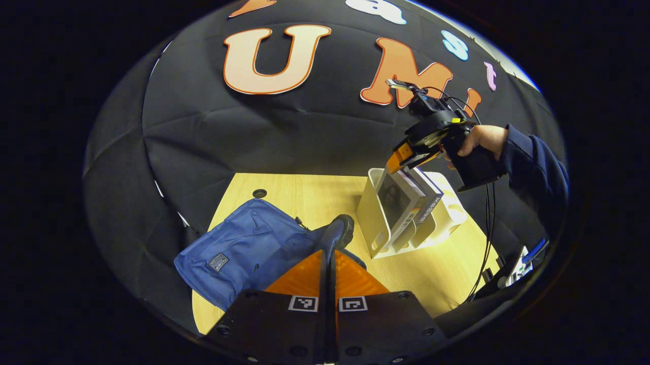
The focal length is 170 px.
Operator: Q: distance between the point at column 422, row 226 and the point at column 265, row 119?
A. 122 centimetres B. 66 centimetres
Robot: B
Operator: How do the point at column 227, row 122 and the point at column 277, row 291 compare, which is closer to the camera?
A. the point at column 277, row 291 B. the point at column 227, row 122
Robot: A
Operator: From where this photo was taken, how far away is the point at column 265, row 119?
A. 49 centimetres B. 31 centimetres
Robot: A
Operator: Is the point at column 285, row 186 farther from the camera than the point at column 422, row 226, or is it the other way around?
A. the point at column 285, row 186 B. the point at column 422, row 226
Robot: A
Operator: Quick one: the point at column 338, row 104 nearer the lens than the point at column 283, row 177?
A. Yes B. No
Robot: A
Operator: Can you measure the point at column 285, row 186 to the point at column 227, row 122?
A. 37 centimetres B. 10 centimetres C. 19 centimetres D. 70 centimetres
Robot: A
